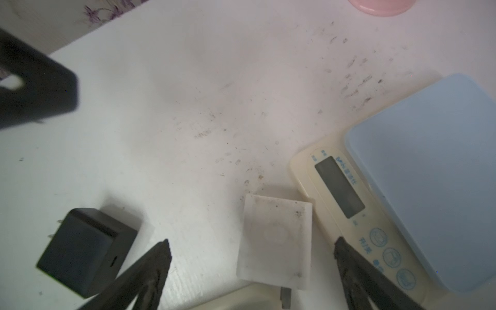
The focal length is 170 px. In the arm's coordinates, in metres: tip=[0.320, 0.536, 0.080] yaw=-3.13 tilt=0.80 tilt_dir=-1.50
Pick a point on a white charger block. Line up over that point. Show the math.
White charger block: pixel (276, 237)
Spot straight below the gripper: (253, 243)
Offset right in the image ≈ 0.018 m
Offset up in the image ≈ 0.004 m
Image right, in the arm's axes = (cos(yaw), sin(yaw)) = (cos(-3.13), sin(-3.13)) = (-1.000, -0.012)
Image up, in the arm's axes = (-sin(yaw), cos(yaw)) = (0.012, -1.000)
Move = offset right × image right + offset up × image up = 0.018 × (-1.000, -0.012) + 0.004 × (0.012, -1.000) = (-0.018, -0.004) m
Goal = tip + move = (0.320, 0.536) + (-0.018, -0.004) = (0.302, 0.532) m
Length of the move = √((-0.018)² + (-0.004)²) = 0.018 m
Lined up already (within 0.02 m)? 0.018 < 0.02, so yes
